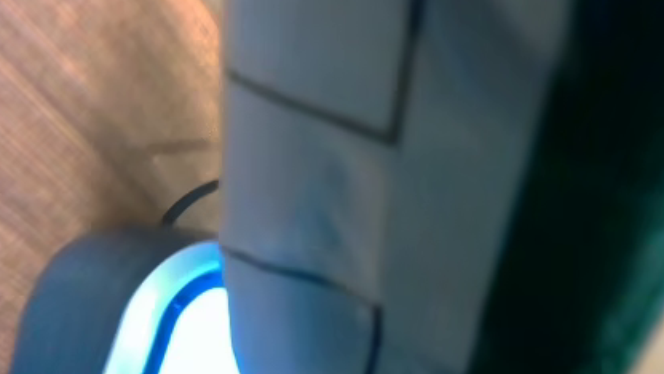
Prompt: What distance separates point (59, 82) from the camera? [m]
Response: 0.218

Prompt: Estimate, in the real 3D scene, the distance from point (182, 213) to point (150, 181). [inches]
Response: 0.9

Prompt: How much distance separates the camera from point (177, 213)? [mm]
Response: 255

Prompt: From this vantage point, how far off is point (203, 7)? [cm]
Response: 27.5

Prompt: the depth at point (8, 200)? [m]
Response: 0.201

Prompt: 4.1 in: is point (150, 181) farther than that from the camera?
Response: Yes

